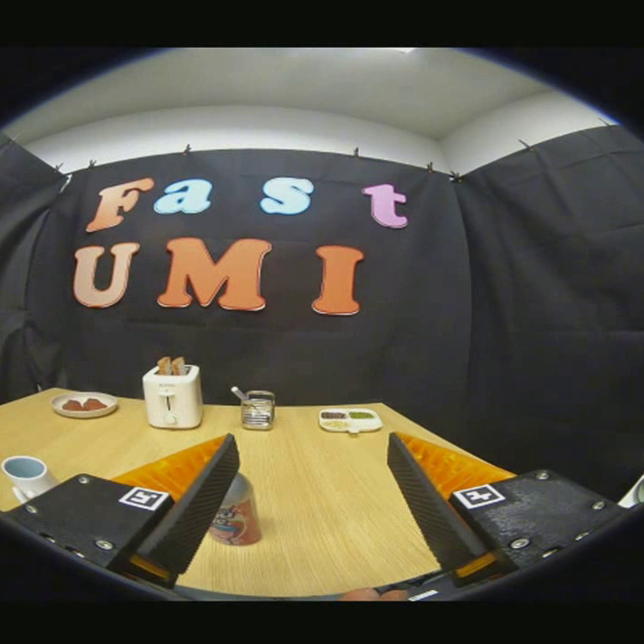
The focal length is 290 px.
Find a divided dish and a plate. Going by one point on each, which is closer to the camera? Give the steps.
Divided dish: pixel (351, 420), depth ≈ 75.8 cm
Plate: pixel (83, 405), depth ≈ 66.5 cm
Comparison: 66.5 < 75.8
Closer to the camera: plate
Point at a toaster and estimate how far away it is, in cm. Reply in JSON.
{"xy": [173, 397], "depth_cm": 63.7}
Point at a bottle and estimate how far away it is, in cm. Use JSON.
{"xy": [236, 516], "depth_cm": 24.0}
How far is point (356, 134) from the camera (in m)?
1.36
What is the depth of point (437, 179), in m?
1.09
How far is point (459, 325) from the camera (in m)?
1.02
